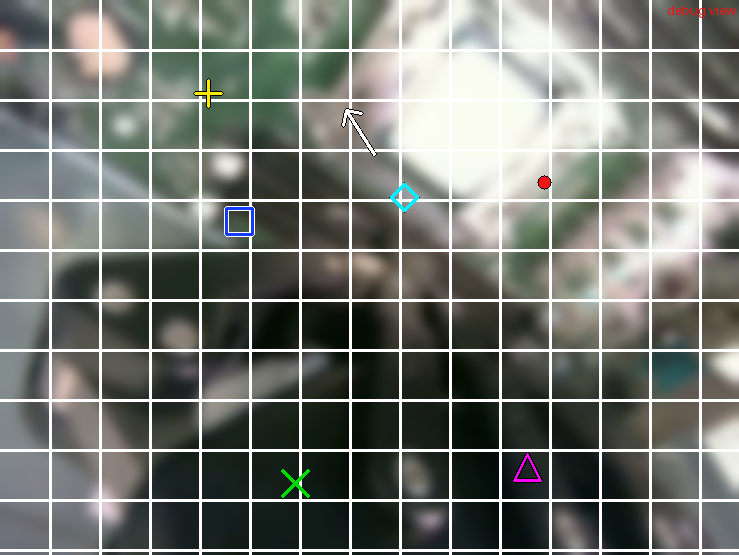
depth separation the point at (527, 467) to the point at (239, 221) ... 116 mm.
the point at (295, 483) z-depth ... 61 mm.
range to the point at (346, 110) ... 156 mm.
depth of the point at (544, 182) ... 168 mm.
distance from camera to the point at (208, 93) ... 161 mm.
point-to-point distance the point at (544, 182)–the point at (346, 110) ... 76 mm.
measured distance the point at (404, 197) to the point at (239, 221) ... 68 mm.
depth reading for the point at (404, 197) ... 178 mm.
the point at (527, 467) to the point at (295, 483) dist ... 37 mm.
